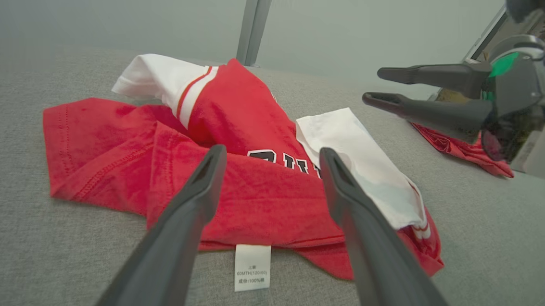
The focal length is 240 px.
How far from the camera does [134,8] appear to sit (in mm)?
469

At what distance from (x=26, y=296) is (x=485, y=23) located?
1343mm

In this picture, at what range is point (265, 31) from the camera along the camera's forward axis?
0.656 meters

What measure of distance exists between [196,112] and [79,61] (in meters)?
0.201

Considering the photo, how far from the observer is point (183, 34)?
0.563 metres

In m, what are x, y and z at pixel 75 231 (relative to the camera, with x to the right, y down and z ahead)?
(-0.127, 0.051, 0.144)

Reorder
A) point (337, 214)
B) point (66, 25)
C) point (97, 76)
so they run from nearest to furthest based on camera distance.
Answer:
point (337, 214)
point (97, 76)
point (66, 25)

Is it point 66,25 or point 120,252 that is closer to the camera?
point 120,252

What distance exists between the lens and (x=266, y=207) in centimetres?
17.1

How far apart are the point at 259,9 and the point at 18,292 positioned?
2.224ft

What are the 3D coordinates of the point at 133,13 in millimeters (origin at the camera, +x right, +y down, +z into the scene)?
(-302, -302, 473)

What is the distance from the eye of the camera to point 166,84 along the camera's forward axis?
18.1 cm

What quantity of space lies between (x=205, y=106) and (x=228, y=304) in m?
0.139

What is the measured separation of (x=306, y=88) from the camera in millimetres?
401

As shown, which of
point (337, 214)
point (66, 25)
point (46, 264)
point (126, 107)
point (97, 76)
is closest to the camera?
point (337, 214)

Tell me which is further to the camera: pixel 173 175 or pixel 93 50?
pixel 93 50

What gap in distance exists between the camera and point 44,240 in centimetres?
13.5

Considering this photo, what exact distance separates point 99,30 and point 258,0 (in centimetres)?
37.9

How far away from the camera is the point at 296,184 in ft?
0.598

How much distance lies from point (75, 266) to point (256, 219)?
11.3 centimetres

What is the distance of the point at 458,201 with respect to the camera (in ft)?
1.001

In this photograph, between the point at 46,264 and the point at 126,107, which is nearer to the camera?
the point at 46,264

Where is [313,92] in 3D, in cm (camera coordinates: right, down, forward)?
(7.0, -10.2, 39.5)
